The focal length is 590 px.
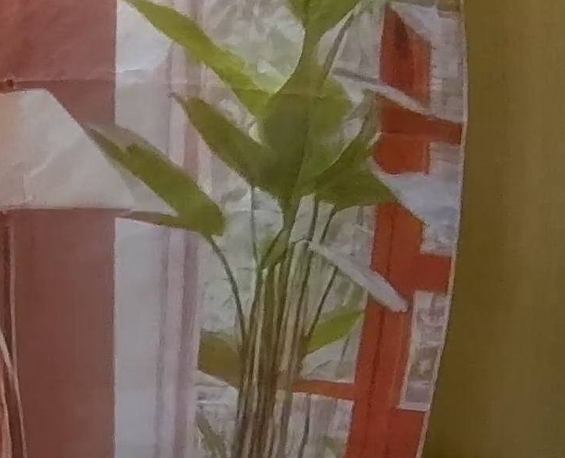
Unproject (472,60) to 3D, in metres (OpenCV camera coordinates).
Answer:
(0.244, -0.215, 0.691)

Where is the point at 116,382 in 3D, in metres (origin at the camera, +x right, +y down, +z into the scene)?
(-0.187, 0.174, 0.631)

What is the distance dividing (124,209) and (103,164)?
2.03 inches

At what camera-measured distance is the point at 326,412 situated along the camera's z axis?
694 mm

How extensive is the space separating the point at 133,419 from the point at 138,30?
44.1cm

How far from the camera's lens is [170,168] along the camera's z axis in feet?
1.954

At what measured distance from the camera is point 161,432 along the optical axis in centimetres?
65.9

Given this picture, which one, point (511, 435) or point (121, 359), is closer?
point (121, 359)

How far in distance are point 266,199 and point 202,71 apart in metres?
0.151

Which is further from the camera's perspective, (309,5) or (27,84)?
(309,5)

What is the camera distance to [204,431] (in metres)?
0.670

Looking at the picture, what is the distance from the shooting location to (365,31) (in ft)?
2.074

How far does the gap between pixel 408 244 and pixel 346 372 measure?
0.169 metres

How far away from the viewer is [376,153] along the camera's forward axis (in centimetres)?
65.5

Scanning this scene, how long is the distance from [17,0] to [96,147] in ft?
0.582

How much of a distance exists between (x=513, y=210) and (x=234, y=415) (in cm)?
44.6

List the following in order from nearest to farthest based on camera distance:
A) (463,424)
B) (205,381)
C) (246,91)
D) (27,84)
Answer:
(27,84), (246,91), (205,381), (463,424)

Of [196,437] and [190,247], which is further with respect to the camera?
[196,437]

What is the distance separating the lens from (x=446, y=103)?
0.670m

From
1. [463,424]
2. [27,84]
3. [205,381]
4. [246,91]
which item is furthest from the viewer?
[463,424]

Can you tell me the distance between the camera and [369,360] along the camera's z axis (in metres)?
0.695

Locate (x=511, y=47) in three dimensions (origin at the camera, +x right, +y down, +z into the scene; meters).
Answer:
(0.306, -0.243, 0.703)

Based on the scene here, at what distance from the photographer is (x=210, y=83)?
1.948 feet
